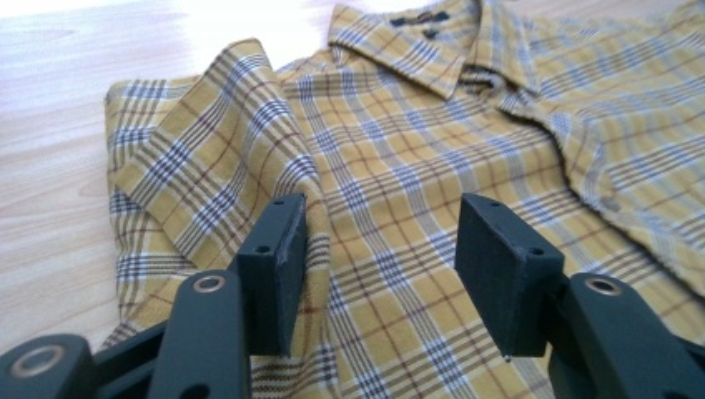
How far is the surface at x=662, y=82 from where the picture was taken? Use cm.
29.4 centimeters
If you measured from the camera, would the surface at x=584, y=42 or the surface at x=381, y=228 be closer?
the surface at x=381, y=228
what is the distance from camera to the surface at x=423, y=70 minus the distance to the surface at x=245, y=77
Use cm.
10.5 centimeters
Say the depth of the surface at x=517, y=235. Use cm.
7.9 centimeters
